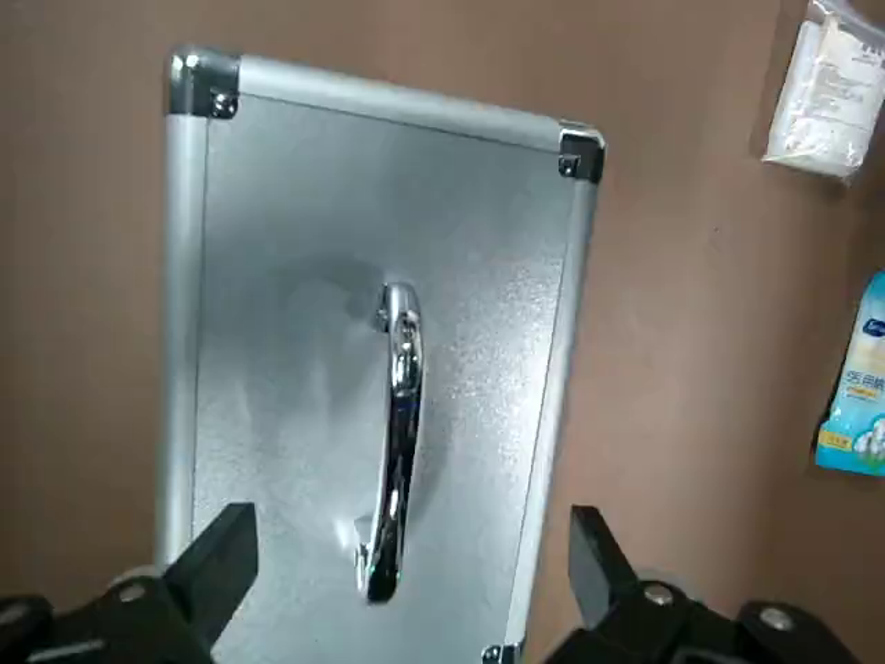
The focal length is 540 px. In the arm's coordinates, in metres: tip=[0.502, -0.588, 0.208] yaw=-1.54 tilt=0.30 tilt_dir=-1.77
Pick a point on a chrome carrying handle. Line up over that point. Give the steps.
Chrome carrying handle: at (379, 556)
Spot straight below the gripper: (414, 508)
Gap right in the picture ~ -0.010 m
Gap up in the picture ~ -0.015 m
Picture right, in the arm's axes = (cos(yaw), sin(yaw)) = (cos(-1.54), sin(-1.54)) = (0.031, -1.000)
Picture up, in the arm's axes = (-sin(yaw), cos(yaw)) = (1.000, 0.031)
Move = gap right * picture right + gap up * picture up = -0.010 * (0.031, -1.000) + (-0.015) * (1.000, 0.031) = (-0.015, 0.010) m
New position = tip + move = (0.502, -0.588) + (-0.015, 0.010) = (0.487, -0.578) m
Distance to move = sqrt((-0.015)**2 + 0.010**2) = 0.018 m
Already lined up (within 0.02 m)? 0.018 < 0.02, so yes
